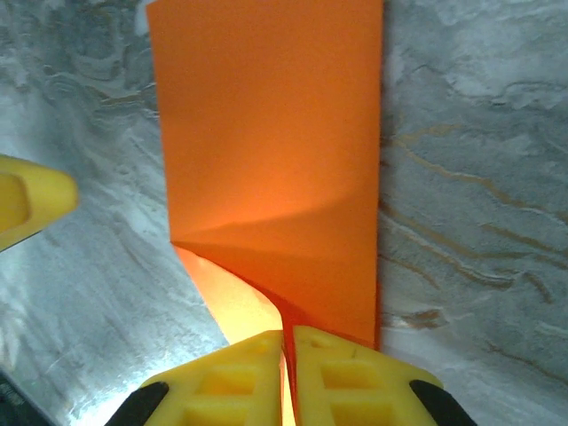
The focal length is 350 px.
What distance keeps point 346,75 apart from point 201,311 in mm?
115

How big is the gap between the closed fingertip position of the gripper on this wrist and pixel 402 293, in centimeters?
3.7

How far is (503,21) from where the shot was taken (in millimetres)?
77

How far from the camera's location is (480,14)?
3.12 inches

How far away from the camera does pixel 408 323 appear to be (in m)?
0.103

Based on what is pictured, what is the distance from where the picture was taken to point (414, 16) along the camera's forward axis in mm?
87

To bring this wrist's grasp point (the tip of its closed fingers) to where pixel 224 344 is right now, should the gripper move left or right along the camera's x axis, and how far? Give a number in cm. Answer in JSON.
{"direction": "left", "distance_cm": 2.7}

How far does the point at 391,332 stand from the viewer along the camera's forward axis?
0.348 feet

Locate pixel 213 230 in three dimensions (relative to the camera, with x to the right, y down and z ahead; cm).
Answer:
(-2.9, 0.7, 14.0)

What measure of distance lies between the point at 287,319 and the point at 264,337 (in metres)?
0.044

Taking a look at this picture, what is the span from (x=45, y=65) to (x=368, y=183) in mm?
200

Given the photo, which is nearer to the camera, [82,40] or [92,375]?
[82,40]

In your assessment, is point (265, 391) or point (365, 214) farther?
point (365, 214)

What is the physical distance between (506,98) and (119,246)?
0.594ft

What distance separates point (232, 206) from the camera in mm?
132

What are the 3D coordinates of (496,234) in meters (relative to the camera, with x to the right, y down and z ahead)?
(0.053, 0.005, 0.086)

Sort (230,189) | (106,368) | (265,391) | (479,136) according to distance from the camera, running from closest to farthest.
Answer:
1. (265,391)
2. (479,136)
3. (230,189)
4. (106,368)

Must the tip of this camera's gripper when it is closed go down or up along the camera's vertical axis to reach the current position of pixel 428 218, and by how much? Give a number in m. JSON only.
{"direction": "up", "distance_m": 0.034}

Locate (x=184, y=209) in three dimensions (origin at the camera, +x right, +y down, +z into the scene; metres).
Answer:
(-0.043, -0.002, 0.148)

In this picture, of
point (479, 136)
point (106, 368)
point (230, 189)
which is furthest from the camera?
point (106, 368)

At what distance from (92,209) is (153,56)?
9.7cm

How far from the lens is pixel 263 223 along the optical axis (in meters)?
0.125

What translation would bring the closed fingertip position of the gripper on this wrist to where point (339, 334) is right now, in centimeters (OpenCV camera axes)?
(1.7, 0.5, 2.2)

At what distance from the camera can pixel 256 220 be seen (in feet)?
0.414

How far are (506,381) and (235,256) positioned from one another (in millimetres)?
94

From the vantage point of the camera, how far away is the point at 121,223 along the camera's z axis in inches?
7.08

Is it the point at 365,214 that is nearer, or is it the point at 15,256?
the point at 365,214
